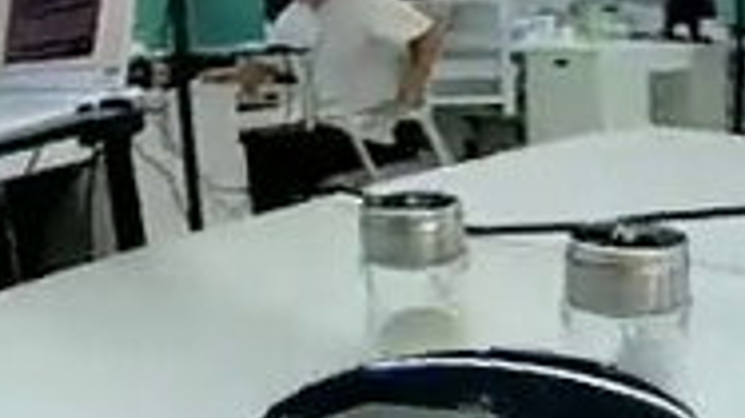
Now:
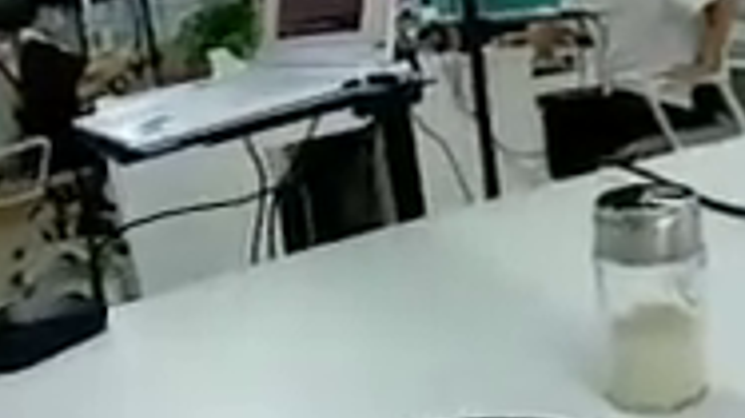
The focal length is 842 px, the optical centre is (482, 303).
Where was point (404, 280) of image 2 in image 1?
[149, 300]
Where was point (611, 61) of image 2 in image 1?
[314, 97]
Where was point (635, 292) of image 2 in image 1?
[402, 296]
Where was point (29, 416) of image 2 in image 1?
out of view
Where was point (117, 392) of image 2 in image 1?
out of view
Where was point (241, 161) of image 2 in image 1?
out of view
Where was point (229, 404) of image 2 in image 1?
out of view
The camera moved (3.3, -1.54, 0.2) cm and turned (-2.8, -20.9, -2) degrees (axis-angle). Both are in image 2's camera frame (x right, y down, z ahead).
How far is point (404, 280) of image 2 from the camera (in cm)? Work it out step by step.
Same point in image 1: (149, 300)
Lens distortion: too large to triangulate
Depth ≈ 54.9 cm
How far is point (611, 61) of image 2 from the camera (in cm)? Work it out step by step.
Same point in image 1: (314, 97)
Lens distortion: too large to triangulate
Depth ≈ 236.3 cm
